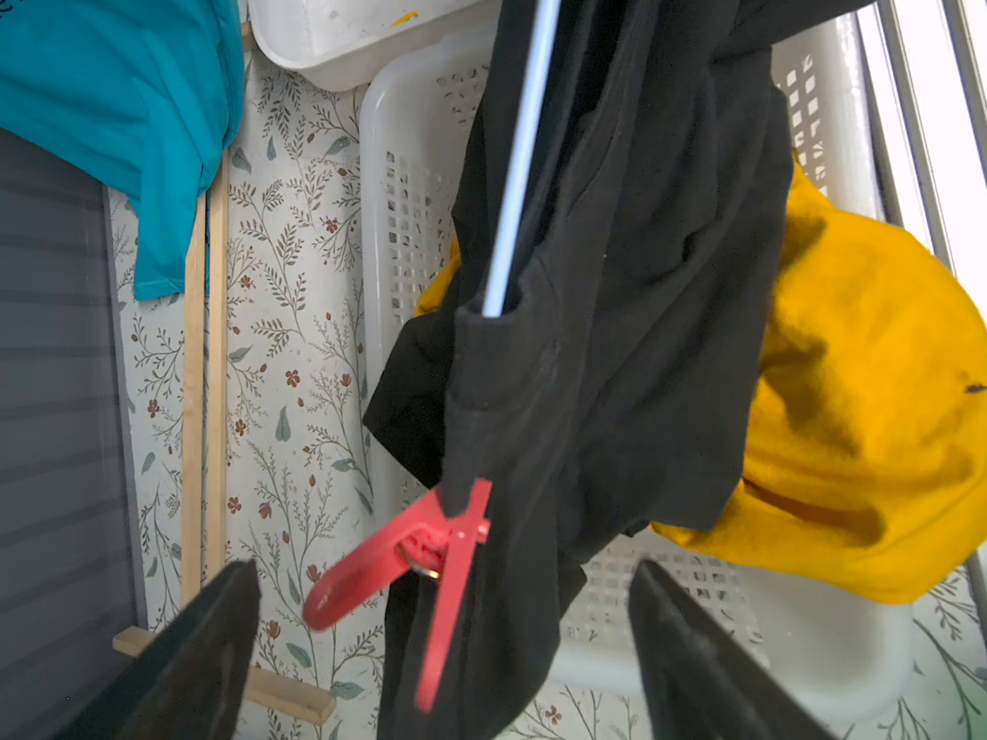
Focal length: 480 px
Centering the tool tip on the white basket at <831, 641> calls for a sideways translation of 187 mm to the right.
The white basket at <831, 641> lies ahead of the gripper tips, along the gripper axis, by 74 mm.
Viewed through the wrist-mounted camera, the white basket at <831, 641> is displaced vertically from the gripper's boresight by 144 mm down.
